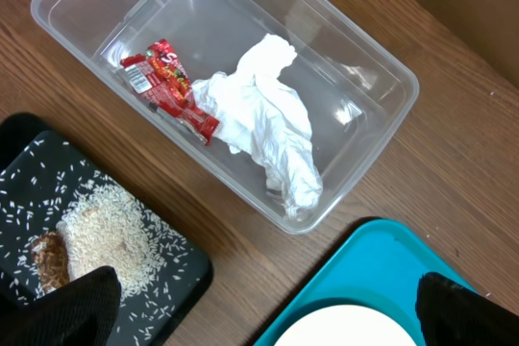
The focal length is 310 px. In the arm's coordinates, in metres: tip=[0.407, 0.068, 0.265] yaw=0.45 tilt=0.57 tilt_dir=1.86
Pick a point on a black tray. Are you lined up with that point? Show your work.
Black tray: pixel (0, 164)
Spot straight below the gripper: (245, 228)
Offset right in the picture ≈ -0.275 m
Offset up in the picture ≈ 0.068 m
Picture right, in the arm's axes = (cos(yaw), sin(yaw)) = (cos(0.45), sin(0.45)) = (0.900, 0.435)
Picture up, in the arm's axes = (-sin(yaw), cos(yaw)) = (-0.435, 0.900)
Move = offset right × picture right + offset up × picture up = -0.275 × (0.900, 0.435) + 0.068 × (-0.435, 0.900) = (-0.277, -0.058) m
Target = tip + move = (0.407, 0.068) + (-0.277, -0.058) = (0.130, 0.010) m
Distance to move = √((-0.277)² + (-0.058)²) = 0.283 m
Lined up (within 0.02 m)? 0.283 ≥ 0.02, so no
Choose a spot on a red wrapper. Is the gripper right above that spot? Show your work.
Red wrapper: pixel (169, 86)
Spot straight below the gripper: (245, 228)
Offset right in the picture ≈ -0.089 m
Offset up in the picture ≈ 0.158 m
Picture right, in the arm's axes = (cos(yaw), sin(yaw)) = (cos(0.45), sin(0.45)) = (0.900, 0.435)
Picture up, in the arm's axes = (-sin(yaw), cos(yaw)) = (-0.435, 0.900)
Move = offset right × picture right + offset up × picture up = -0.089 × (0.900, 0.435) + 0.158 × (-0.435, 0.900) = (-0.149, 0.103) m
Target = tip + move = (0.407, 0.068) + (-0.149, 0.103) = (0.258, 0.171) m
Distance to move = √((-0.149)² + 0.103²) = 0.181 m
Lined up (within 0.02 m)? 0.181 ≥ 0.02, so no
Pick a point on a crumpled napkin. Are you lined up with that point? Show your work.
Crumpled napkin: pixel (269, 121)
Spot straight below the gripper: (245, 228)
Offset right in the picture ≈ 0.021 m
Offset up in the picture ≈ 0.112 m
Picture right, in the arm's axes = (cos(yaw), sin(yaw)) = (cos(0.45), sin(0.45)) = (0.900, 0.435)
Picture up, in the arm's axes = (-sin(yaw), cos(yaw)) = (-0.435, 0.900)
Move = offset right × picture right + offset up × picture up = 0.021 × (0.900, 0.435) + 0.112 × (-0.435, 0.900) = (-0.030, 0.110) m
Target = tip + move = (0.407, 0.068) + (-0.030, 0.110) = (0.377, 0.178) m
Distance to move = √((-0.030)² + 0.110²) = 0.114 m
Lined up (within 0.02 m)? 0.114 ≥ 0.02, so no
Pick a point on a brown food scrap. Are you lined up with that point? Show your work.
Brown food scrap: pixel (50, 259)
Spot straight below the gripper: (245, 228)
Offset right in the picture ≈ -0.204 m
Offset up in the picture ≈ -0.033 m
Picture right, in the arm's axes = (cos(yaw), sin(yaw)) = (cos(0.45), sin(0.45)) = (0.900, 0.435)
Picture up, in the arm's axes = (-sin(yaw), cos(yaw)) = (-0.435, 0.900)
Move = offset right × picture right + offset up × picture up = -0.204 × (0.900, 0.435) + (-0.033) × (-0.435, 0.900) = (-0.169, -0.118) m
Target = tip + move = (0.407, 0.068) + (-0.169, -0.118) = (0.238, -0.050) m
Distance to move = √((-0.169)² + (-0.118)²) = 0.206 m
Lined up (within 0.02 m)? 0.206 ≥ 0.02, so no
